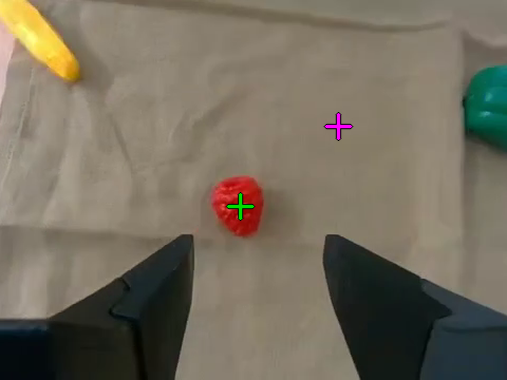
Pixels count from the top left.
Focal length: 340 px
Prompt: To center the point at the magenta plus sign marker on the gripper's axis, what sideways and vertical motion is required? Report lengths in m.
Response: right 0.042, up 0.028

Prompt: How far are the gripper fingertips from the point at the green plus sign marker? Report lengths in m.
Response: 0.042

